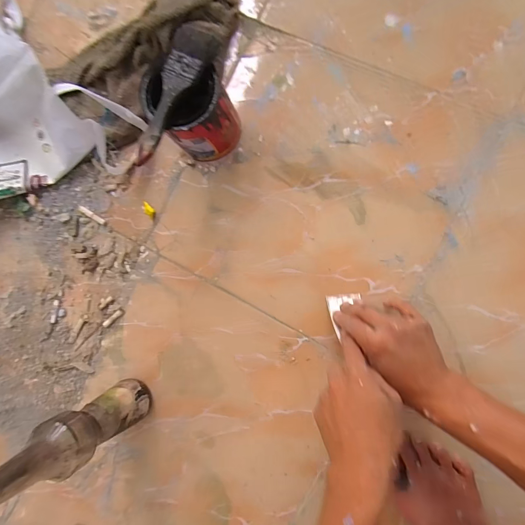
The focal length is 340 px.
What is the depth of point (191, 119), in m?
0.436
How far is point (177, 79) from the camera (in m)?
0.409
